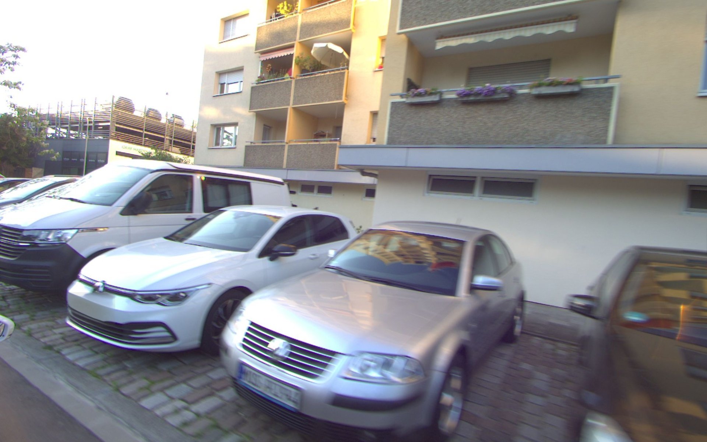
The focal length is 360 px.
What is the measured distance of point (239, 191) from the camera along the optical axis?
21.9 ft

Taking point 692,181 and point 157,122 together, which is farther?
point 157,122

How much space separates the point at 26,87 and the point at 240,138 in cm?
2207

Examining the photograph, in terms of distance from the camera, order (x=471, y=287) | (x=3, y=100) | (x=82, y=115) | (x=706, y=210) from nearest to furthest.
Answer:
1. (x=471, y=287)
2. (x=706, y=210)
3. (x=3, y=100)
4. (x=82, y=115)

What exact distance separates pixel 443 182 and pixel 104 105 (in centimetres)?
3892

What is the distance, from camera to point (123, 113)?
35.4 metres

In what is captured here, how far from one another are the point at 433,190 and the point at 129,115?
37.7 metres

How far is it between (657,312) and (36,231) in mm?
6485

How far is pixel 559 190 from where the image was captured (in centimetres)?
723

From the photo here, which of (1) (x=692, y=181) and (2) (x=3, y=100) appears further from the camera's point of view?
(2) (x=3, y=100)

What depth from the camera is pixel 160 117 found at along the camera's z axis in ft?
129

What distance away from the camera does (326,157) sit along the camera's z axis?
48.4 feet

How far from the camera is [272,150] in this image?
54.3 ft

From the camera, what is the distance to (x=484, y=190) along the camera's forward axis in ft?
26.4

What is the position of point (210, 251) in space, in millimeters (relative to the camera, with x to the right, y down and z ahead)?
(-1601, 215, 4025)

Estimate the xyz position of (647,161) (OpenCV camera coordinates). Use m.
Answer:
(4.77, -1.09, 5.93)

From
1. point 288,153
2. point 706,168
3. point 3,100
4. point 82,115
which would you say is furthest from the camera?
point 82,115

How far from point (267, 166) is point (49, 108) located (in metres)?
40.4

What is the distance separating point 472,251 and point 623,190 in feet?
17.2

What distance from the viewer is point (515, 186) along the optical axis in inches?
305

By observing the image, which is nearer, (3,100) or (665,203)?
(665,203)

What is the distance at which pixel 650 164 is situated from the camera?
589 centimetres

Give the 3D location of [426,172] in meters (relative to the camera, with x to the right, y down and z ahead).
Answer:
(1.70, -1.35, 8.64)
